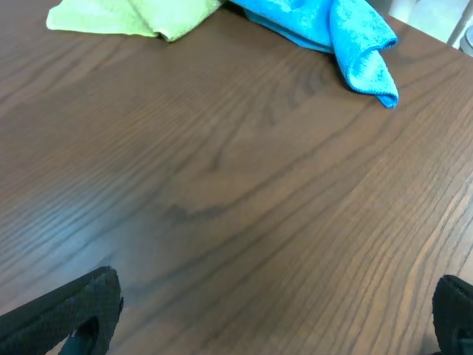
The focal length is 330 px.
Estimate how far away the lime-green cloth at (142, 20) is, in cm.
37.3
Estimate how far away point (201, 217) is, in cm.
25.2
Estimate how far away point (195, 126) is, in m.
0.302
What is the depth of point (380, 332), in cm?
21.7
